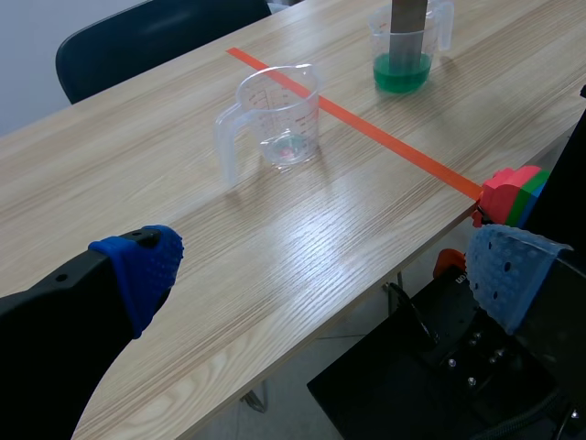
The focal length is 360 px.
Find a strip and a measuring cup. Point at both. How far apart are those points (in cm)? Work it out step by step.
Strip: pixel (449, 176), depth ≈ 38.5 cm
Measuring cup: pixel (279, 116), depth ≈ 37.2 cm
Difference in the image plane ≈ 19.0 cm
Depth difference = 38.5 - 37.2 = 1.3 cm
Total distance = √(difference in the image plane² + depth difference²) = √(19.0² + 1.3²) = 19.0 cm
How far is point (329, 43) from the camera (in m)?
0.622
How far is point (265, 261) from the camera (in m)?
0.349
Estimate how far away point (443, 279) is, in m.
0.552
